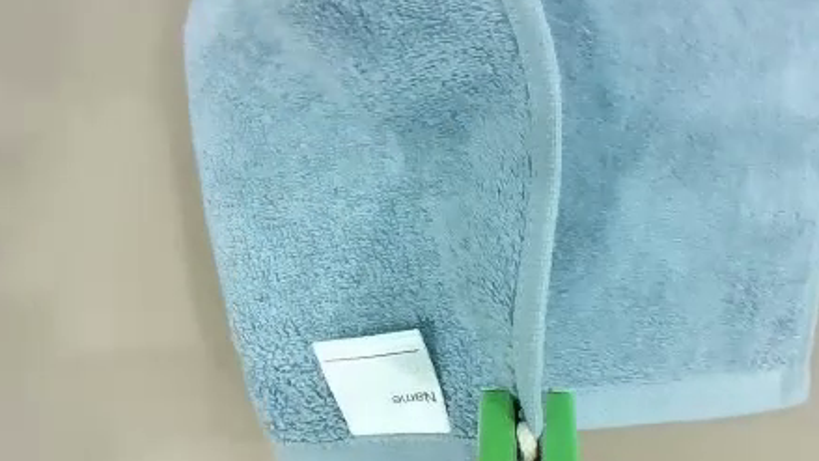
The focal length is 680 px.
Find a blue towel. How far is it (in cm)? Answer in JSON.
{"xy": [478, 23], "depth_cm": 16.0}
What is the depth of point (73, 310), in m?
0.20
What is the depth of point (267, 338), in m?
0.21
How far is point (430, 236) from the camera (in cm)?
19.6
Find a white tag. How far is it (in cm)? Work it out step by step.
Location: (383, 383)
Opposite edges: (332, 393), (438, 380)
Size in the image = √((438 − 332)² + (393 − 380)²) = 107 px
Actual size ≈ 3.5 cm
Depth = focal length × actual size / size in the image = 680 × 3.5 / 107 = 22.2 cm
